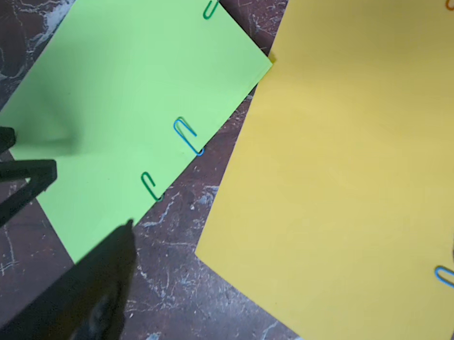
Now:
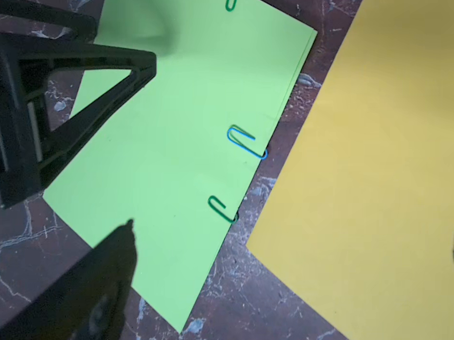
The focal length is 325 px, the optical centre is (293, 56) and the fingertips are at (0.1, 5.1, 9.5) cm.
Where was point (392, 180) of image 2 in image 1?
[318, 173]
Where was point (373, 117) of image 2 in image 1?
[298, 120]
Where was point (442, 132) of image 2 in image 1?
[354, 126]
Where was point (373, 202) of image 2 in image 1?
[304, 195]
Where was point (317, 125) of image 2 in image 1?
[251, 132]
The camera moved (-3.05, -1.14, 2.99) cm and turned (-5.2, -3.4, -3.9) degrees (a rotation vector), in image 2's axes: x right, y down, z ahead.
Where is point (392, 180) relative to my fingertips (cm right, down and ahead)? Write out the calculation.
Same point in image 1: (318, 173)
Lens distortion: small
Without the rotation = (318, 173) rotated by (5.2, 3.4, 3.9) degrees = (330, 143)
Shift in x = 330 − 392 = -62 px
Pixels from centre = 330 − 293 = 37 px
Depth = (focal length × move right − pixels from centre × move ahead) ÷ shift = (325 × (-3.05) − 37 × 2.99) ÷ (-62) = (-991.25 − 110.63) ÷ (-62) = -1101.88 ÷ (-62) = 17.8 cm
Right of the camera ≈ 5.4 cm
Down from the camera ≈ 6.3 cm
Offset = (right, down, depth) − fingertips = (5.4, 6.3, 17.8) − (0.1, 5.1, 9.5) = (5.3, 1.2, 8.3) cm
Would the fingertips close on that exact spot? no
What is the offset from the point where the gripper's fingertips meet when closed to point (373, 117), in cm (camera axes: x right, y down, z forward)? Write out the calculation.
Same point in image 1: (298, 120)
Lens distortion: small
Without the rotation = (298, 120) rotated by (5.2, 3.4, 3.9) degrees = (314, 91)
Shift in x = 314 − 373 = -59 px
Pixels from centre = 314 − 293 = 21 px
Depth = (focal length × move right − pixels from centre × move ahead) ÷ shift = (325 × (-3.05) − 21 × 2.99) ÷ (-59) = (-991.25 − 62.79) ÷ (-59) = -1054.04 ÷ (-59) = 17.9 cm
Right of the camera ≈ 4.4 cm
Down from the camera ≈ 3.1 cm
Offset = (right, down, depth) − fingertips = (4.4, 3.1, 17.9) − (0.1, 5.1, 9.5) = (4.3, -2.0, 8.4) cm
Would the fingertips close on that exact spot? no
